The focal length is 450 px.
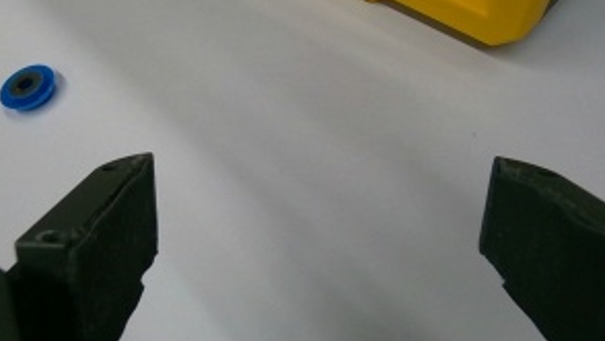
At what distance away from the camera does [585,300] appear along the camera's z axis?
3.02 inches

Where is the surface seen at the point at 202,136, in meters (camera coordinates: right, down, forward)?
(-0.045, -0.015, 0.198)

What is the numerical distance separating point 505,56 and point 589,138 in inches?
1.98

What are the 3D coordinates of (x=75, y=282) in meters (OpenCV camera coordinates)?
(-0.033, 0.016, 0.063)

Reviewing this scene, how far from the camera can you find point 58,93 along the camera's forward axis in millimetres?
221

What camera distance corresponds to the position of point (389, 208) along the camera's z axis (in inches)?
6.82

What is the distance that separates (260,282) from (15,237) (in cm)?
10.8

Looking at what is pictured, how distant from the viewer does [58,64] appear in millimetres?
231

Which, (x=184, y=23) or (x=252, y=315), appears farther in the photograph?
(x=184, y=23)

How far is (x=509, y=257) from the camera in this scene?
3.76 inches

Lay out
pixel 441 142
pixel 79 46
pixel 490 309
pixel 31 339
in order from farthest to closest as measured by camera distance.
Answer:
1. pixel 79 46
2. pixel 441 142
3. pixel 490 309
4. pixel 31 339

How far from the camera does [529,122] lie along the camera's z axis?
187 mm

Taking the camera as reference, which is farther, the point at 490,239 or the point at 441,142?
the point at 441,142

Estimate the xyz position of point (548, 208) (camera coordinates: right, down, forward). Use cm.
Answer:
(4.5, 0.7, 8.4)

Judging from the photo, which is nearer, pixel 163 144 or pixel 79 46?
pixel 163 144

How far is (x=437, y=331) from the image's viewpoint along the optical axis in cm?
15.1

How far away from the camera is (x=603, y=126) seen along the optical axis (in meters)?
0.183

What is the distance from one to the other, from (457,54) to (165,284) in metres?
0.161

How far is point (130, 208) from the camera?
8.2 centimetres

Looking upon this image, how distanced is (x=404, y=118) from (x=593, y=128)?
0.239 ft

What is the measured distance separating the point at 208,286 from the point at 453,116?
12.1 centimetres

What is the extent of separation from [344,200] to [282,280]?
0.039 m

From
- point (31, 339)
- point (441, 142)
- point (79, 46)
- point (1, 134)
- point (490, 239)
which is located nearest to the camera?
point (31, 339)
